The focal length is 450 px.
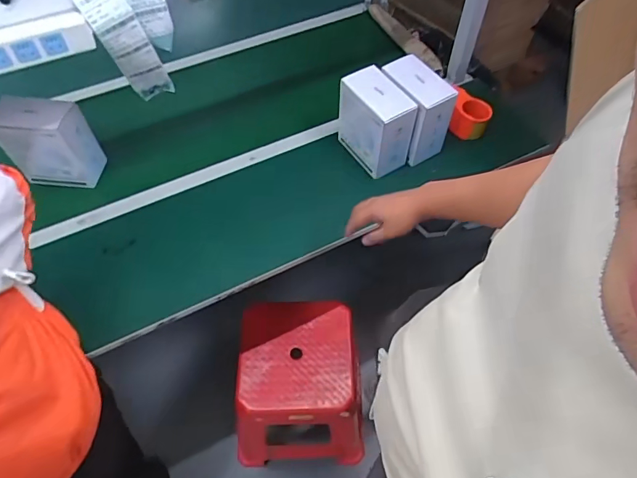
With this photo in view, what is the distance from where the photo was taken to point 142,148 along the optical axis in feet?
4.390

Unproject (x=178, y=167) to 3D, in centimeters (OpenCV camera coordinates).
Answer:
(-44.3, -22.5, 143.9)

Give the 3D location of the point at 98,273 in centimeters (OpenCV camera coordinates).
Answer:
(-49.4, 7.8, 102.3)

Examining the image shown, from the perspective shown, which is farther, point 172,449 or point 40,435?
point 172,449

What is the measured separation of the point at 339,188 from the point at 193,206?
1.203 feet

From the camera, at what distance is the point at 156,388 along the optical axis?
138.7cm

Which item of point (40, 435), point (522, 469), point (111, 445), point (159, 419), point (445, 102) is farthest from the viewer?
point (159, 419)

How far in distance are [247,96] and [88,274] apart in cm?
65.6

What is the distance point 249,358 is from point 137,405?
462mm

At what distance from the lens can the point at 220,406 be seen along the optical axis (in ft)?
4.892

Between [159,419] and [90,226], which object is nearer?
[90,226]

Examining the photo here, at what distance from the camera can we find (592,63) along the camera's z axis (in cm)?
84.6

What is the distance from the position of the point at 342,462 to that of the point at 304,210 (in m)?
0.897

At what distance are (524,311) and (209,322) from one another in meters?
1.189

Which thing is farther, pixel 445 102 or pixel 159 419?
pixel 159 419

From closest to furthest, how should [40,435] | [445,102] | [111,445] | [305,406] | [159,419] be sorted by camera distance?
[40,435] < [445,102] < [305,406] < [111,445] < [159,419]

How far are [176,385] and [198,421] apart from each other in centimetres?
14.7

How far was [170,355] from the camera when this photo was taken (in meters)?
1.382

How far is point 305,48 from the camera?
146.3 cm

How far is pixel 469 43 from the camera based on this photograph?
1.200m

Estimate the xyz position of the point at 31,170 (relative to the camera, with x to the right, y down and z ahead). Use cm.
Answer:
(-69.3, -16.5, 110.0)

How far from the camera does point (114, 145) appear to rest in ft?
4.307

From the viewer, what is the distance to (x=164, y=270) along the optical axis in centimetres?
107.0
